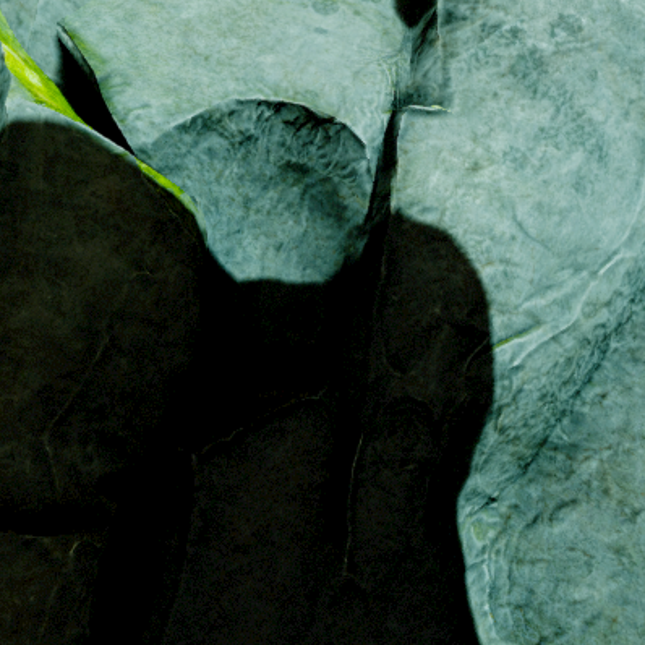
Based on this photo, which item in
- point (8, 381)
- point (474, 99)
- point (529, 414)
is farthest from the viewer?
point (529, 414)

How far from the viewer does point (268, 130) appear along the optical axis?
2.86 meters

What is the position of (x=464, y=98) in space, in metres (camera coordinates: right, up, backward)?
(0.76, 1.20, -2.69)

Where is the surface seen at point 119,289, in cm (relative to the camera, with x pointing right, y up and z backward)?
(-92, 16, -240)

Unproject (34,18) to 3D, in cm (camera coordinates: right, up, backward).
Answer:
(-148, 157, -267)

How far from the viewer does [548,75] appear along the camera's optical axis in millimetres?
2716

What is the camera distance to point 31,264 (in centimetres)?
226

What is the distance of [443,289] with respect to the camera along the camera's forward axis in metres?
2.57

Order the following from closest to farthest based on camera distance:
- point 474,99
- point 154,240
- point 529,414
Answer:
1. point 154,240
2. point 474,99
3. point 529,414

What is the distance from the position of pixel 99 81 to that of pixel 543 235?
2426 millimetres

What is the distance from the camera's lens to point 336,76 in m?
2.85

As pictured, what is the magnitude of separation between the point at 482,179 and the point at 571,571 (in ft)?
7.22

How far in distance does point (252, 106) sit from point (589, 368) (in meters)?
2.41

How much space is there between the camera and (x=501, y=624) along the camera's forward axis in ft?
9.77

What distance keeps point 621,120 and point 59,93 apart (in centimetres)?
305

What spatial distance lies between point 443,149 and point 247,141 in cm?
108

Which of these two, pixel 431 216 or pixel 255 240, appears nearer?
pixel 431 216

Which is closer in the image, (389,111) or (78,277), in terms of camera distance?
(78,277)

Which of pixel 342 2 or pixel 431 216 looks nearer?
pixel 431 216

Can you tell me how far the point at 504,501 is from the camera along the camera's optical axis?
3.08 meters

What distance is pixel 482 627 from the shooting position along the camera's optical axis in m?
2.97

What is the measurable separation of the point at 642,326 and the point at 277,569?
2.42 m

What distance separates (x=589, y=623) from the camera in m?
2.78
